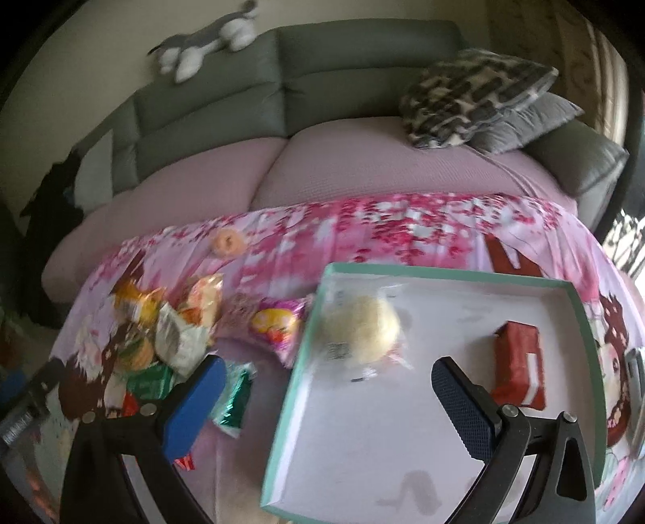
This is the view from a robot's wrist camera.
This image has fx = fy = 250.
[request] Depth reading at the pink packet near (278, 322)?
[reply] 20.3 cm
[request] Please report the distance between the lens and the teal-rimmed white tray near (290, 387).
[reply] 17.6 cm
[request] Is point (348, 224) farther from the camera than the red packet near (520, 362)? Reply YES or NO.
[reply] YES
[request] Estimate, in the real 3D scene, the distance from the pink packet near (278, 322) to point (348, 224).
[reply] 18.4 cm
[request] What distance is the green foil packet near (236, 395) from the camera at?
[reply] 18.6 cm
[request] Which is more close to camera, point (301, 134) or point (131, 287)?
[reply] point (131, 287)
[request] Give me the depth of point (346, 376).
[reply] 20.3 cm
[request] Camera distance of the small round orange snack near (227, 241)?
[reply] 32.1 cm
